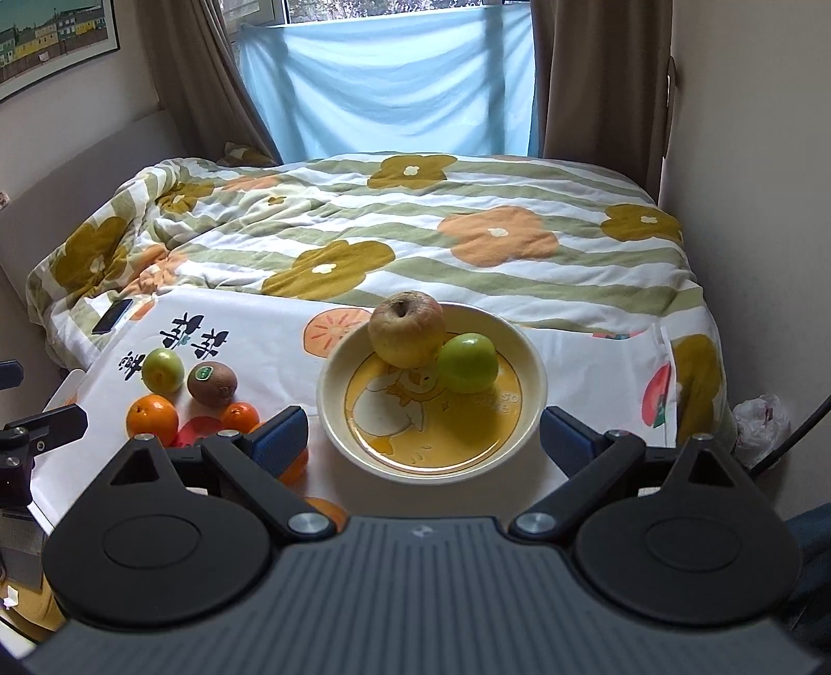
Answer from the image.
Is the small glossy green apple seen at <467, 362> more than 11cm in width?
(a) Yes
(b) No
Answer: b
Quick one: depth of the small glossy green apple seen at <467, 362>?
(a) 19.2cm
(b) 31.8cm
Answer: b
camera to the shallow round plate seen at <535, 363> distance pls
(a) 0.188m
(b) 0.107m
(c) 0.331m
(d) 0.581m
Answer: c
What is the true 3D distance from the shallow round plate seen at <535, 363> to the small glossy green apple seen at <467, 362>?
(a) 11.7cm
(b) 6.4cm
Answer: b
